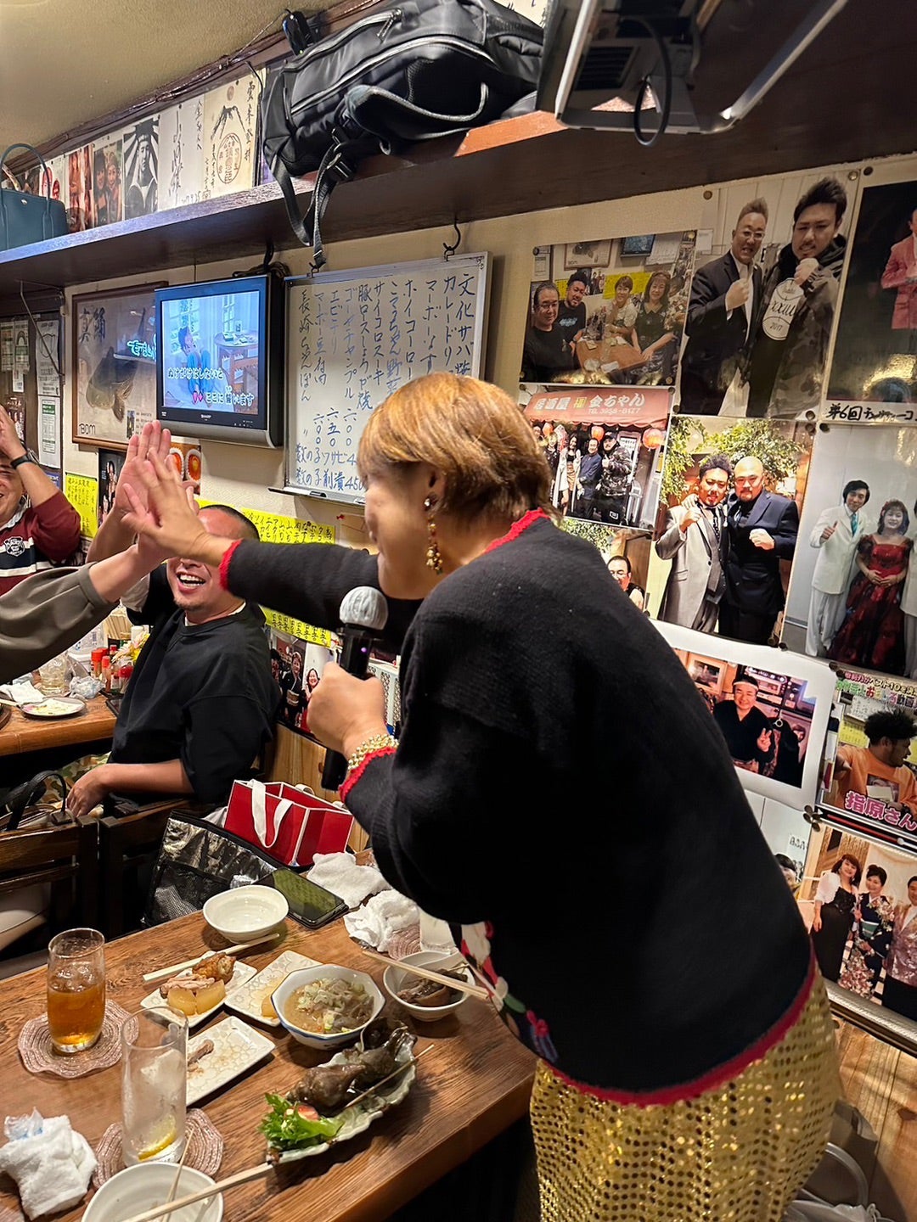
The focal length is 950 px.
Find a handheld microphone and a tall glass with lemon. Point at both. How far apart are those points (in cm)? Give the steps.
Handheld microphone: pixel (356, 657), depth: about 110.5 cm
Tall glass with lemon: pixel (153, 1085), depth: about 100.5 cm
Gap in the image plane: about 49.6 cm
Depth gap = 110.5 - 100.5 = 10.0 cm
Total distance = sqrt(gap in the image plane^2 + depth gap^2) = sqrt(49.6^2 + 10.0^2) = 50.6 cm
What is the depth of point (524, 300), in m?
1.59
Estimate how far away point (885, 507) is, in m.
1.22
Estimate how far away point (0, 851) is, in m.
1.65
